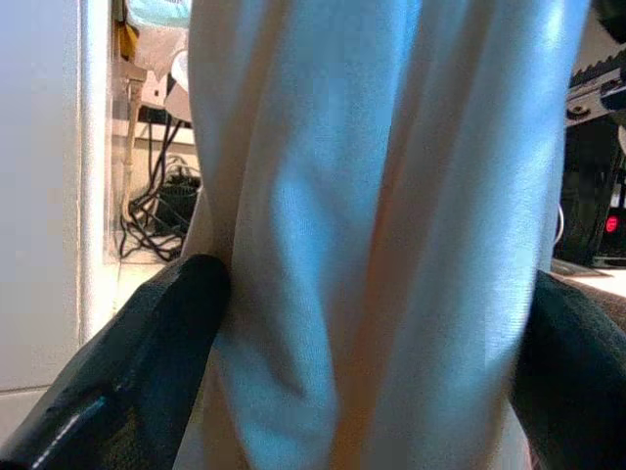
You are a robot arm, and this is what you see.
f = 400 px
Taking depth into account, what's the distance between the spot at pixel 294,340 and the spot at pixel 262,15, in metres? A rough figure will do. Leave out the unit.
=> 0.06
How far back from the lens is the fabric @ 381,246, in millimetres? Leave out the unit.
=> 75
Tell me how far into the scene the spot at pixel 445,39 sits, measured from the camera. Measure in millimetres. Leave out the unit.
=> 67
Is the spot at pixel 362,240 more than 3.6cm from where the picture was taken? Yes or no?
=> Yes.
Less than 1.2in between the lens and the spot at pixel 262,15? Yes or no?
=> No.
